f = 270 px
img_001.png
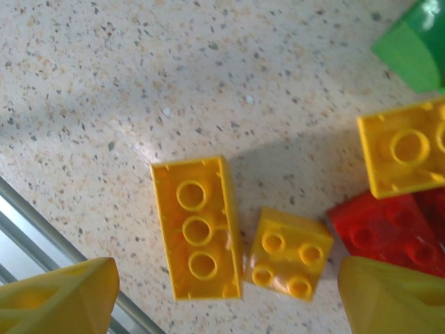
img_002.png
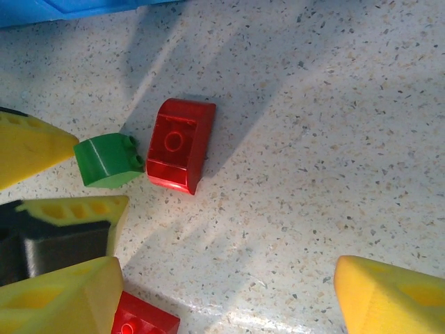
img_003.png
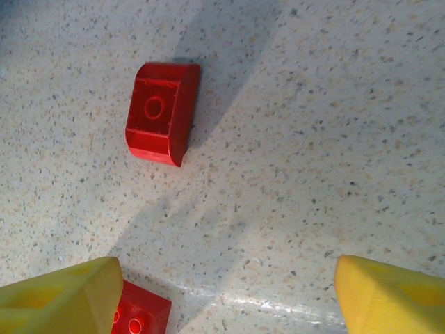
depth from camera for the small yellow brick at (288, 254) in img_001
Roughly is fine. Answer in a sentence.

I'd estimate 5 inches.

